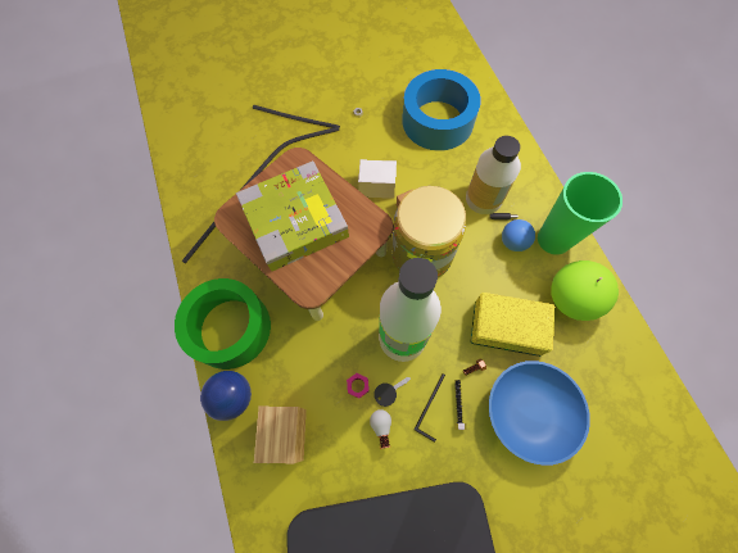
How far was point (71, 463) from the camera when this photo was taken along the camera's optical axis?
4.332 ft

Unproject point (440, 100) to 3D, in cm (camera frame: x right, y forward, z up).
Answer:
(11.4, 68.2, 27.9)

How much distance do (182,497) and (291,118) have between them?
1.171 metres

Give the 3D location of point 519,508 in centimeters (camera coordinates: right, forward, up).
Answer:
(16.8, 48.5, -25.9)

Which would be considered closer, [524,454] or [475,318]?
[524,454]

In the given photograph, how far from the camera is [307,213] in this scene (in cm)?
49.0

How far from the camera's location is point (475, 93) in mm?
629

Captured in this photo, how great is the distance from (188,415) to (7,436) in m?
0.567

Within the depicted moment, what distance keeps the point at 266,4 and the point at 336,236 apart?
1.769ft

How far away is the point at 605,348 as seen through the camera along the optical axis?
1.788 feet

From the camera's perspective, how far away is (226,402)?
479 mm

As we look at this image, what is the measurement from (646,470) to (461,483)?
0.213m

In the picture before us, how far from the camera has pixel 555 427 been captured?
0.509m

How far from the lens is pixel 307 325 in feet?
1.845

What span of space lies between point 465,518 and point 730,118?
2.028 meters

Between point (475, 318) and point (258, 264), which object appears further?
point (475, 318)

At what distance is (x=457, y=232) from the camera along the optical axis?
1.570 feet

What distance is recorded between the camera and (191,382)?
1398mm

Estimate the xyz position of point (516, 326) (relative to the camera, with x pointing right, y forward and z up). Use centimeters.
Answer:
(17.6, 51.6, -5.9)

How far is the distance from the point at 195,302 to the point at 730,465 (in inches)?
25.70
